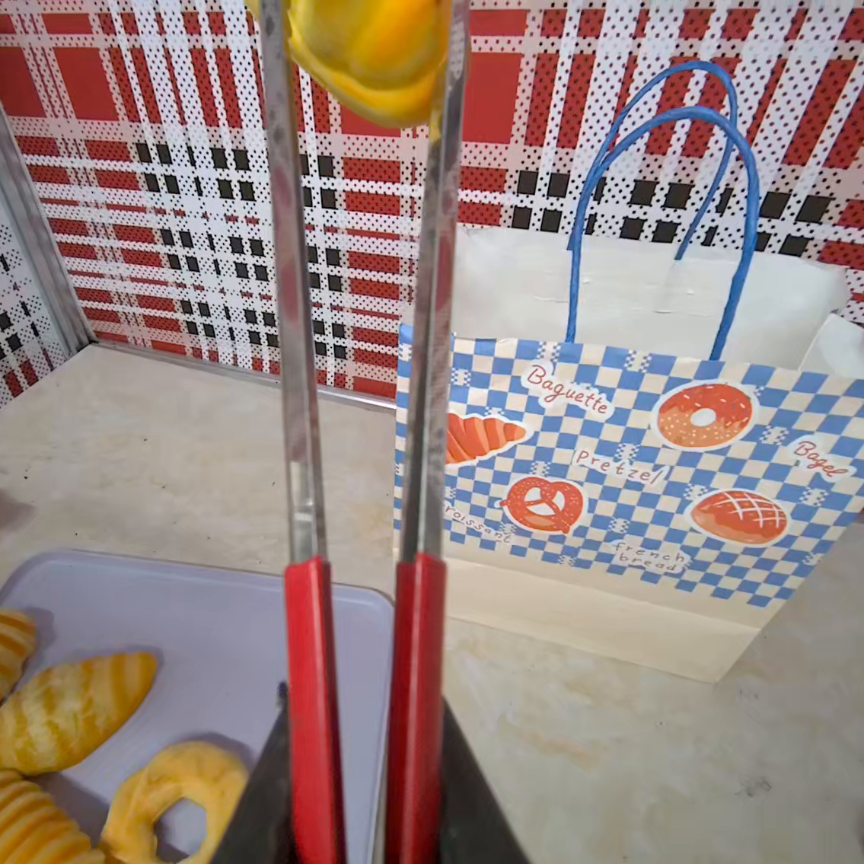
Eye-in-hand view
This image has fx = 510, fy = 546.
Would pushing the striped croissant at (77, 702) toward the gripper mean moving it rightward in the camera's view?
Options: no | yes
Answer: yes
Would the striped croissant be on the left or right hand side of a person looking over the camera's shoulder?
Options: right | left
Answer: left
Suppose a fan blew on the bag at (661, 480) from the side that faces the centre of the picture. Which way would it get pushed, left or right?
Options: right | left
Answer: right
